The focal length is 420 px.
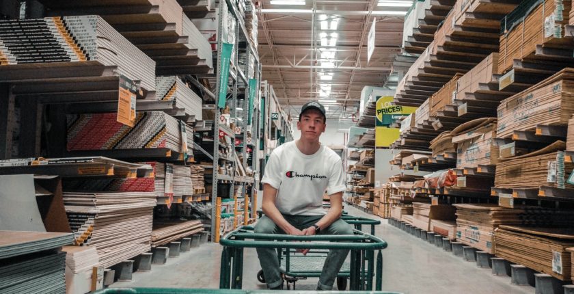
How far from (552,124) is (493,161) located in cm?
131

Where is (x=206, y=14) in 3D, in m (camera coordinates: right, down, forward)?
(-1.12, -1.84, 5.88)

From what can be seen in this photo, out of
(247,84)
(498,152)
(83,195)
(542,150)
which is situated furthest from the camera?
(247,84)

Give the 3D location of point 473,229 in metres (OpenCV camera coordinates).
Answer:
(2.23, 0.99, 5.07)

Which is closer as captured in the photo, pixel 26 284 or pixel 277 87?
pixel 26 284

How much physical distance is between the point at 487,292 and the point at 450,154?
10.3 feet

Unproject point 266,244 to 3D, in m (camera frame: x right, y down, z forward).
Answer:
(-0.10, 0.46, 2.01)

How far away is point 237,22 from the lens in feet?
23.2

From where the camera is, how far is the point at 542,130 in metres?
3.70

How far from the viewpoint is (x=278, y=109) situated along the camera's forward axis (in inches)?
648

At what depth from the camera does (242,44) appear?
838 cm

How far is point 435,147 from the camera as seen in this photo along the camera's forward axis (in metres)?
7.12

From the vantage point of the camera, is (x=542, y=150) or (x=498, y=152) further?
(x=498, y=152)

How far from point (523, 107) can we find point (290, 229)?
2.81 metres

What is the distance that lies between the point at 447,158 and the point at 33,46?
18.9ft

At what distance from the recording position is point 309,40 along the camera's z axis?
59.1 ft

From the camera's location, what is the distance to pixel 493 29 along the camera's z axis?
557cm

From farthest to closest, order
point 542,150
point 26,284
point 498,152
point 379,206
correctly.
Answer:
point 379,206, point 498,152, point 542,150, point 26,284

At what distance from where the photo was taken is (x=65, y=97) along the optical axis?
427 cm

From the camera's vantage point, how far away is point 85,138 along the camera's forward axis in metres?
4.38

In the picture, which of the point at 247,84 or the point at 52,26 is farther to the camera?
the point at 247,84

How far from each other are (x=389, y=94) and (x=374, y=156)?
2.32 metres

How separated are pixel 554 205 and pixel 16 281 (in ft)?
18.5
